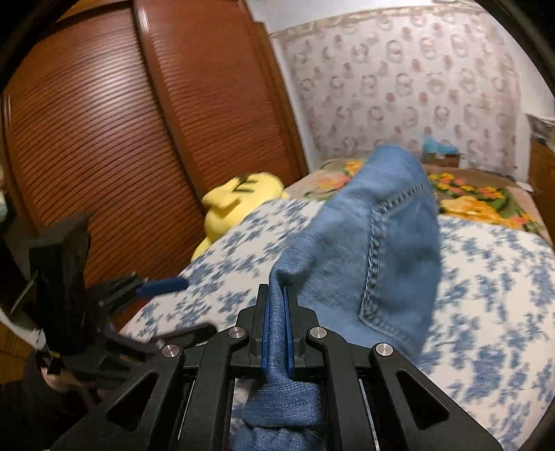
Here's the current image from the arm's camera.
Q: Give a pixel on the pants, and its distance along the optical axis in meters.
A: 375,243, 0.141 m
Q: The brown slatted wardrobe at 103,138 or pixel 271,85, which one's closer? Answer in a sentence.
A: The brown slatted wardrobe at 103,138 is nearer.
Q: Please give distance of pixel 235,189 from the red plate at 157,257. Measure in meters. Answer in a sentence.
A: I don't see any red plate in this image.
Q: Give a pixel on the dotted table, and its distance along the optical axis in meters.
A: This photo doesn't show any dotted table.
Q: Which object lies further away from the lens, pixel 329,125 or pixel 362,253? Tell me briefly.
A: Pixel 329,125, I'd say.
